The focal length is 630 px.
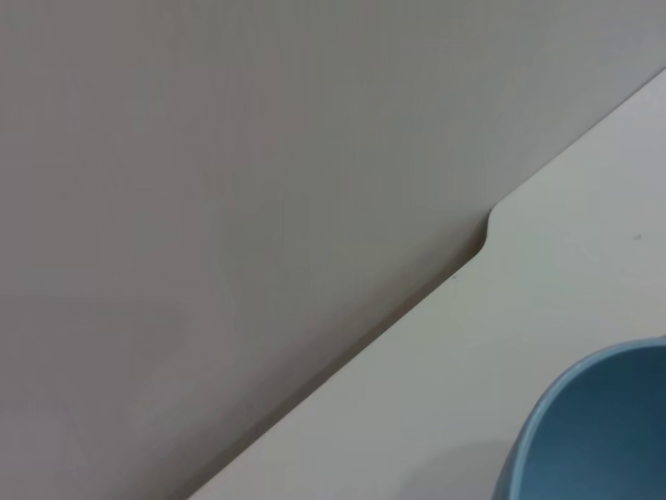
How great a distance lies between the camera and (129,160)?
0.850 feet

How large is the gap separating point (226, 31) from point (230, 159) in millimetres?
58

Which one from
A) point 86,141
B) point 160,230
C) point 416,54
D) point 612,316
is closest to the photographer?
point 86,141

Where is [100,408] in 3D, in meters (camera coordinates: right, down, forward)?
(-0.111, 0.077, 0.313)

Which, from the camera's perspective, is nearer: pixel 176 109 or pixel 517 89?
pixel 176 109

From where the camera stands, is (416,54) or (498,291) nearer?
(416,54)

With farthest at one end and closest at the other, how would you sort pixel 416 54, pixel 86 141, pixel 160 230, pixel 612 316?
1. pixel 612 316
2. pixel 416 54
3. pixel 160 230
4. pixel 86 141

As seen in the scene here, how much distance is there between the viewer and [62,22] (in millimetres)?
216

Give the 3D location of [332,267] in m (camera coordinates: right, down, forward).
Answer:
(0.004, 0.009, 0.394)

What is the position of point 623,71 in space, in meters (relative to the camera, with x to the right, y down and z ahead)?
(0.266, -0.162, 0.573)

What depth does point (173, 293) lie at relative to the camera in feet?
1.017

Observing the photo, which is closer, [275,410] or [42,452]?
[42,452]

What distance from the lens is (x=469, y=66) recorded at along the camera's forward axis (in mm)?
398

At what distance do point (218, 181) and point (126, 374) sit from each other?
106 millimetres

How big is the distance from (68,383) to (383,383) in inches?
7.35

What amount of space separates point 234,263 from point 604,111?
0.416m

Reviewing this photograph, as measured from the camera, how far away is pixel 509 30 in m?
0.410

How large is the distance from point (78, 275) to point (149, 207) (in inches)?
1.60

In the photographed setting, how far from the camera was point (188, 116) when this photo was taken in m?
0.269

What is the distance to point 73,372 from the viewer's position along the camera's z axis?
29.1 centimetres

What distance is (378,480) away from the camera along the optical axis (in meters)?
0.350

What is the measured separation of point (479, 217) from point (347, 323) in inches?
5.79

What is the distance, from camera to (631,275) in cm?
44.2
